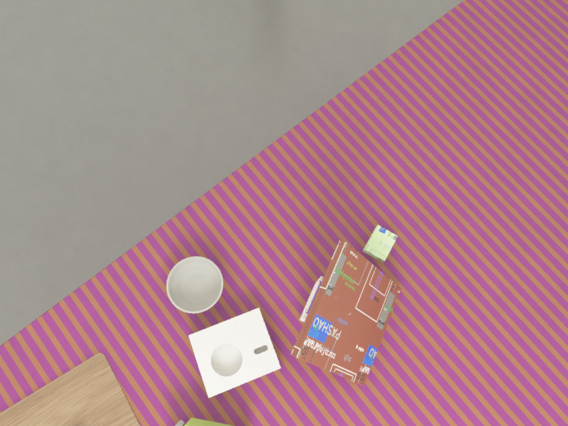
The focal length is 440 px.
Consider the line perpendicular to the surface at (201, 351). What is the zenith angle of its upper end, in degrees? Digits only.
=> 0
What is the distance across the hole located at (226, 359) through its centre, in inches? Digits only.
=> 2.0
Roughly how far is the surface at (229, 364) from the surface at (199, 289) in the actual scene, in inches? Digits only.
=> 5.4
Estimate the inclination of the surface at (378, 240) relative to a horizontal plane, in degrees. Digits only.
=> 0
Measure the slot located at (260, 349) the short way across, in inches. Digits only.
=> 0.4
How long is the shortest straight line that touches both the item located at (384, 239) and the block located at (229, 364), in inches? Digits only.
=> 8.3
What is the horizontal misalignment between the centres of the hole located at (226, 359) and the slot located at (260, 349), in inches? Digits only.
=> 2.3
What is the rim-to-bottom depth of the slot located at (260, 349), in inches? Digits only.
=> 0.6
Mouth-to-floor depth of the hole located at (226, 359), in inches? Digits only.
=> 0.7
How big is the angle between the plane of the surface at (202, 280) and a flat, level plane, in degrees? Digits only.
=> 0
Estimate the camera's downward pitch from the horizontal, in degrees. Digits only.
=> 75
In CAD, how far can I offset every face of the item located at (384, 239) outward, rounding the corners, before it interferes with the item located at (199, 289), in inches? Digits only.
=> 9.9
